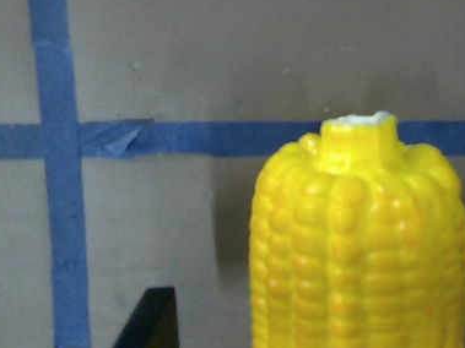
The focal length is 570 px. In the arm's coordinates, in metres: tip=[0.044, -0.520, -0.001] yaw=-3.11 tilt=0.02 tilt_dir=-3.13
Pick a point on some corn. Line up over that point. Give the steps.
Corn: at (360, 262)
Going straight down, the gripper lands at: (346, 297)
Gap right in the image ≈ 0.000 m
Gap up in the image ≈ 0.027 m
Image right, in the arm's axes = (cos(yaw), sin(yaw)) = (cos(-3.11), sin(-3.11)) = (-1.000, -0.032)
Image up, in the arm's axes = (-sin(yaw), cos(yaw)) = (0.032, -1.000)
Move = gap right × image right + gap up × image up = 0.000 × (-1.000, -0.032) + 0.027 × (0.032, -1.000) = (0.001, -0.027) m
New position = tip + move = (0.044, -0.520) + (0.001, -0.027) = (0.045, -0.547) m
Distance to move = √(0.001² + (-0.027)²) = 0.027 m
Lined up before the move (within 0.02 m)? 0.027 ≥ 0.02, so no
